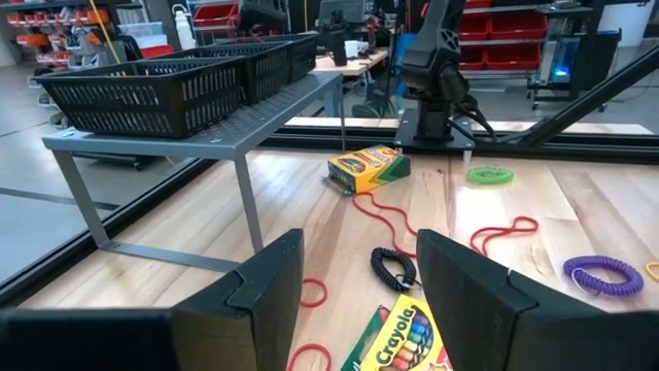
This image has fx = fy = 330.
Interpolating halfway from the purple coil near x=623, y=289 toward the black coil near x=383, y=254, is the new point to the left or right of where you started? left
If you had to point to where the purple coil near x=623, y=289 is, would you point right or left of centre? right
